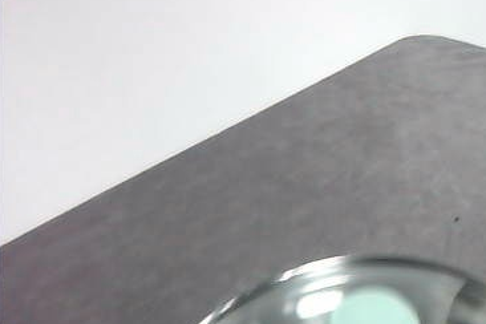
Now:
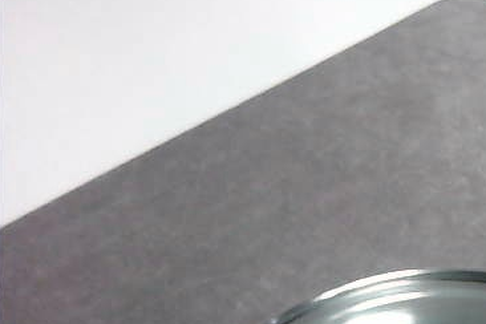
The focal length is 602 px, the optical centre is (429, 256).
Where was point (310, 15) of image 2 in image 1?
[282, 53]
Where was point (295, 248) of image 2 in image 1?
[268, 257]
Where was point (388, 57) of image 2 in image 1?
[353, 90]
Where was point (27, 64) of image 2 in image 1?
[32, 100]
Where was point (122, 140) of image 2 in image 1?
[114, 165]
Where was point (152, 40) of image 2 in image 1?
[141, 78]
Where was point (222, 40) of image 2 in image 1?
[203, 77]
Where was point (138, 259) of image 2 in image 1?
[130, 268]
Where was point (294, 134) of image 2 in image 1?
[267, 159]
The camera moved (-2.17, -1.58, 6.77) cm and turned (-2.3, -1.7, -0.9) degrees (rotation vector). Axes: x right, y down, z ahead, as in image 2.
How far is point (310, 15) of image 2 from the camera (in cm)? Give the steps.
Same point in image 1: (282, 53)
Lens distortion: small
Corrected for the turn = (282, 53) rotated by (2.3, 1.7, 0.9) degrees = (302, 25)
Disparity in y = 25 - 15 = 10 px
Pixels from centre = 25 - 256 = -231 px
Depth = (focal length · move down - pixels from centre · move ahead) / disparity = (602 · (-1.58) - (-231) · 6.77) / 10 = (-951.16 - (-1563.87)) / 10 = 612.71 / 10 = 61.3 cm
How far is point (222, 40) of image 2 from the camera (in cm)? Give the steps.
Same point in image 1: (203, 77)
Lens distortion: small
Corrected for the turn = (203, 77) rotated by (2.3, 1.7, 0.9) degrees = (223, 49)
Disparity in y = 49 - 40 = 9 px, too small to triangulate
Estimated depth ≈ 53.2 cm
